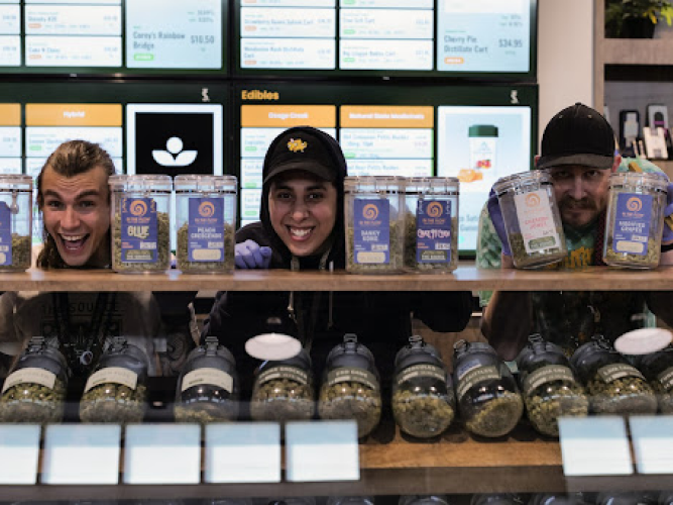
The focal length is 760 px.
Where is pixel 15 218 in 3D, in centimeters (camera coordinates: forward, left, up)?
(132, 56, 6)

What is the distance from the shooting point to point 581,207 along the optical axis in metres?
1.64

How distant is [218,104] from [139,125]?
1.06 ft

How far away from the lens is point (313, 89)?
305 cm

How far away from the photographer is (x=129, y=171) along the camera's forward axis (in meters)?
3.04

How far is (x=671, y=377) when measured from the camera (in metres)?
1.27

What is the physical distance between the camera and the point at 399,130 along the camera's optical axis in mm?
3077

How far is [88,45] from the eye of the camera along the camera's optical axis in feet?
9.82

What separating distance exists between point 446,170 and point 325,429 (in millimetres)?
2048

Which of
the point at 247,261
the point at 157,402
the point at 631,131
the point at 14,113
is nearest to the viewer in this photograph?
the point at 157,402

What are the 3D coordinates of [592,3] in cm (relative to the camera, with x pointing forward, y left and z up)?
(314, -106, 103)

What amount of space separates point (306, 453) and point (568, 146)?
2.89 feet

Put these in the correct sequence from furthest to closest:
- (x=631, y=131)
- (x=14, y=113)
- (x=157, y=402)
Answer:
(x=631, y=131), (x=14, y=113), (x=157, y=402)

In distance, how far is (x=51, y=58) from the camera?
299 cm

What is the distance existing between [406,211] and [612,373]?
441 mm

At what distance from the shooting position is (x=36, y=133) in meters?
3.01

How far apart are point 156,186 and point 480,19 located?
6.92 feet

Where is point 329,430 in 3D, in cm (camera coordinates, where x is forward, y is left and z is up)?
(121, 1, -28)

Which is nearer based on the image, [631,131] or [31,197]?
[31,197]

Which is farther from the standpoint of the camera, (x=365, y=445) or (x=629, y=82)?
(x=629, y=82)

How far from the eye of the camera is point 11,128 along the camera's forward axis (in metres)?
3.00

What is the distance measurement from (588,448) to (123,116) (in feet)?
7.72

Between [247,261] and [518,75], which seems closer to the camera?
[247,261]
